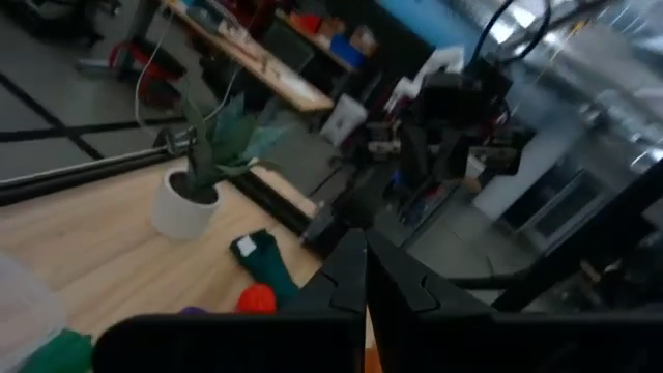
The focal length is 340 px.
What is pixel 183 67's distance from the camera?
9.242 feet

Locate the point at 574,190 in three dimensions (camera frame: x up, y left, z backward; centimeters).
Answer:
(-0.4, -327.4, -451.9)

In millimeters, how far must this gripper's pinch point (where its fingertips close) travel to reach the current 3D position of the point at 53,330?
317

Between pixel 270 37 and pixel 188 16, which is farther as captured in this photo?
pixel 270 37

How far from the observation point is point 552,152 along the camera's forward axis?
14.842 feet

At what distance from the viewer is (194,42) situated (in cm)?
361.4

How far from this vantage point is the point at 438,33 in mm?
4311

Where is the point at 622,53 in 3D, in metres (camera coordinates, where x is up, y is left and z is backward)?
(1.598, -3.375, -3.886)

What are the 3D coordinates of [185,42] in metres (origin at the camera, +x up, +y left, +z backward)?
(1.625, 1.635, -3.683)

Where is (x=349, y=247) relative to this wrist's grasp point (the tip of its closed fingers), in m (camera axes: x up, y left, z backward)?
(0.004, 0.006, 0.019)

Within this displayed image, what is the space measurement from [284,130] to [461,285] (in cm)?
49.0

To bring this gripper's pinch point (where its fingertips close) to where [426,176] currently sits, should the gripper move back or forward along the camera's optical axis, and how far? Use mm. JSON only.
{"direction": "forward", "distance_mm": 255}

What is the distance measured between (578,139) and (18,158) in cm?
552.9

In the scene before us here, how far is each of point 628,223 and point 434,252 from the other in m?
3.02

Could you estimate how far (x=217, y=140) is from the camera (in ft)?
1.58

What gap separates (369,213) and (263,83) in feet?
5.24

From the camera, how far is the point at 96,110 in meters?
2.22

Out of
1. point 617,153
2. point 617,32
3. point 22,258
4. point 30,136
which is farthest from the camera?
point 617,153

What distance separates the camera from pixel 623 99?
404.7 centimetres

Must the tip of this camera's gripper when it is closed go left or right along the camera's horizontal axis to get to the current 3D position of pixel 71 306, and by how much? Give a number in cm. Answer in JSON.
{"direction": "left", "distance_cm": 29.9}

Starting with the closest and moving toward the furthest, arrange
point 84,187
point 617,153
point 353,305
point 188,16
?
1. point 353,305
2. point 84,187
3. point 188,16
4. point 617,153

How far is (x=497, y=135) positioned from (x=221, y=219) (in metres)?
0.49

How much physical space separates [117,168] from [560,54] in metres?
5.10

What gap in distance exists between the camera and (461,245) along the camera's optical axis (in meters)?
4.15

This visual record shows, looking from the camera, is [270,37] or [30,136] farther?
[270,37]

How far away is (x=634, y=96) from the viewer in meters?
4.00

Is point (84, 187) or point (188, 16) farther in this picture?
point (188, 16)
